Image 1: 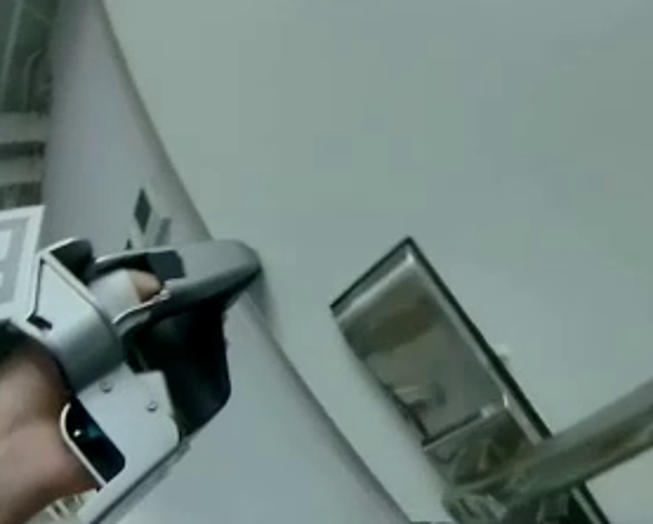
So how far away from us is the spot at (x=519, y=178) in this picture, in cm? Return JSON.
{"result_cm": 16.3}

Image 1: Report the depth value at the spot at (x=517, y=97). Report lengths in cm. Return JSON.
{"result_cm": 16.0}

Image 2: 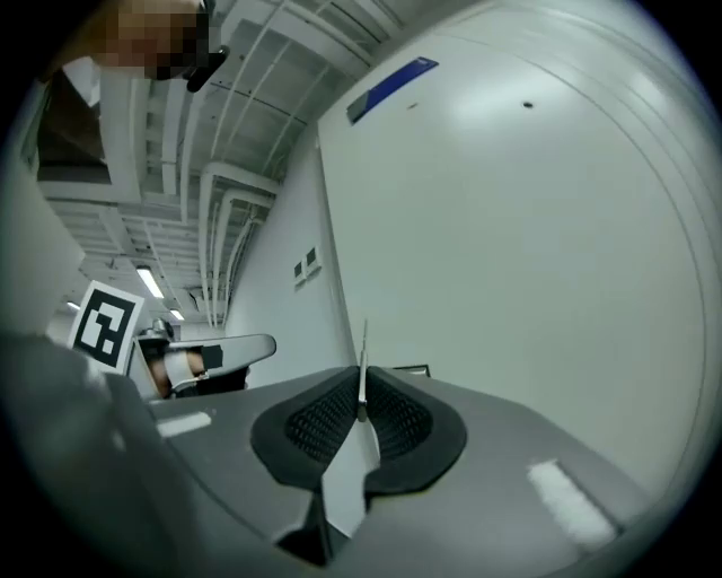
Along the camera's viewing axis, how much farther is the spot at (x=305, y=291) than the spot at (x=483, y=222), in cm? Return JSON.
{"result_cm": 41.2}

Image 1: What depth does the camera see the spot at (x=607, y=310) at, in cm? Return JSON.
{"result_cm": 14.1}

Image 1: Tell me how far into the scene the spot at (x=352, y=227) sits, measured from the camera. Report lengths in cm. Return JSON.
{"result_cm": 22.4}

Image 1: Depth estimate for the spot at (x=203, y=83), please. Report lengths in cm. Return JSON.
{"result_cm": 30.0}

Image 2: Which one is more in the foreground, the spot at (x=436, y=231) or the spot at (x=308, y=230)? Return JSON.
{"result": "spot at (x=436, y=231)"}

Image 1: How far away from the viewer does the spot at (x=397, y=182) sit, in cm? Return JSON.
{"result_cm": 20.4}

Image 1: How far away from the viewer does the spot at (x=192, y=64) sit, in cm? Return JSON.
{"result_cm": 31.0}

